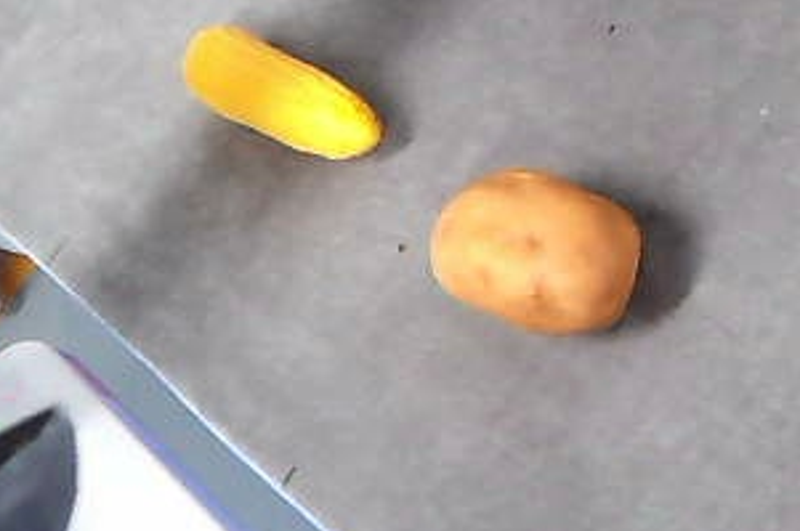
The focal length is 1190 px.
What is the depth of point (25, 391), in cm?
62.6
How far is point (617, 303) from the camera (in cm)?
46.1
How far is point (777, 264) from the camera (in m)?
0.47
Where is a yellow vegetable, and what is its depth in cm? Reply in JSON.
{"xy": [256, 83], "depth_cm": 59.0}
